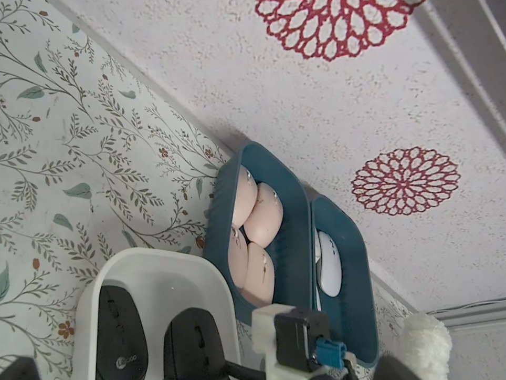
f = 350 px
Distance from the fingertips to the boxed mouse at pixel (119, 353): 0.256 metres.
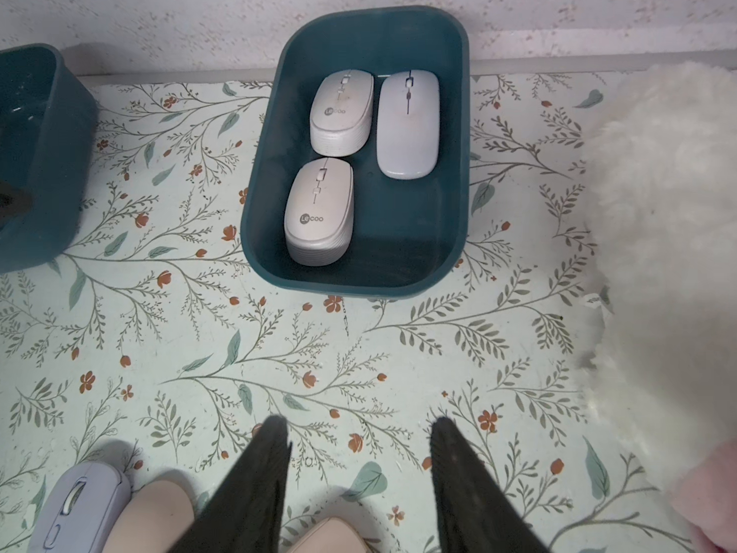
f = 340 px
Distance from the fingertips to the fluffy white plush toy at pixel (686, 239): 0.169 metres.
